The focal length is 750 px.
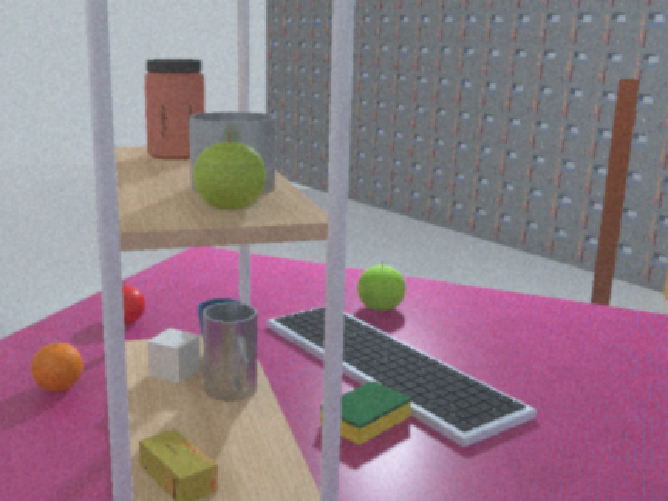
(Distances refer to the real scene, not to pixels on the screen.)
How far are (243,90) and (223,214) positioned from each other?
0.423 m

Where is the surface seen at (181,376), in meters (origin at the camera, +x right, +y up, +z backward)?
(-0.205, -0.170, -0.995)

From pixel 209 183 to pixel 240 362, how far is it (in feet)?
1.124

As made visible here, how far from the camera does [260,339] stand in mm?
1182

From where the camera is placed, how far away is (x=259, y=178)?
0.676 metres

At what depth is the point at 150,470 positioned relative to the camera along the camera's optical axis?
0.784 m

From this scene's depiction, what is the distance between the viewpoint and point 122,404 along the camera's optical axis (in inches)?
25.34

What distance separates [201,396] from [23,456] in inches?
8.93

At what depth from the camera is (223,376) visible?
3.087 feet

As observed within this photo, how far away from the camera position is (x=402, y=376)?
1039 mm

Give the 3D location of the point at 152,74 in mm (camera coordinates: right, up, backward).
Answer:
(-227, 219, -914)

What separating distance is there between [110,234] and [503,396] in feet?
1.969

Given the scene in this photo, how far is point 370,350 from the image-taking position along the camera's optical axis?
1.118m

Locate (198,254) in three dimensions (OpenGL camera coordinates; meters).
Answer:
(-0.294, -0.009, -1.603)

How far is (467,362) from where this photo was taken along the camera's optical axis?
1130mm

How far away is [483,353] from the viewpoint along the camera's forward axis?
3.820 feet
